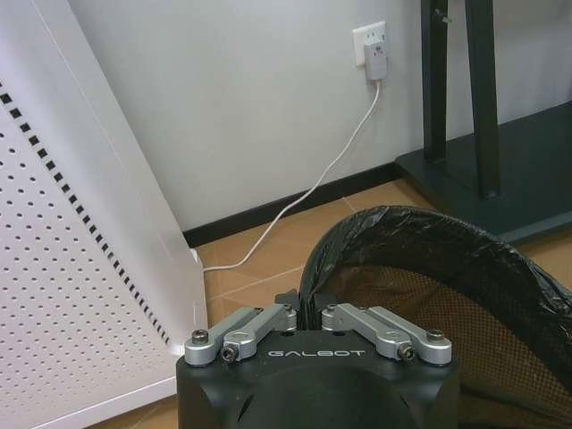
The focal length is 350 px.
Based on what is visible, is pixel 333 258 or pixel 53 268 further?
pixel 53 268

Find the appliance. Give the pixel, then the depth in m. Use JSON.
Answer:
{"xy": [79, 267], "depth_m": 0.420}

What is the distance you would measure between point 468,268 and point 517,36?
942mm

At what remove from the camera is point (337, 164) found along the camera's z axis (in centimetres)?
100.0

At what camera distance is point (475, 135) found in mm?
708

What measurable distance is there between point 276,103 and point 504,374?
747 mm

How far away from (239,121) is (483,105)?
53.8 centimetres

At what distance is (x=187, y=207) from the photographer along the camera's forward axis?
95.8cm

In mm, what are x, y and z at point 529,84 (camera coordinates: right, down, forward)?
(710, -399, 1014)

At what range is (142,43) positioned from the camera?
73.9 centimetres

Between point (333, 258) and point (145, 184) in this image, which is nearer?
point (333, 258)

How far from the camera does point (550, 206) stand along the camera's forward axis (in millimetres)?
687

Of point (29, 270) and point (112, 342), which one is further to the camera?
point (112, 342)

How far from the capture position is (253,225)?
102.2 centimetres

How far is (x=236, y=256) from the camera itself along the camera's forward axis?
935 millimetres

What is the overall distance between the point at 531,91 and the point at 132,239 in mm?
1163

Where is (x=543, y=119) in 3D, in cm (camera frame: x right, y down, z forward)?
(72.3, -28.5, 97.5)

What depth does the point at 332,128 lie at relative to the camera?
940mm
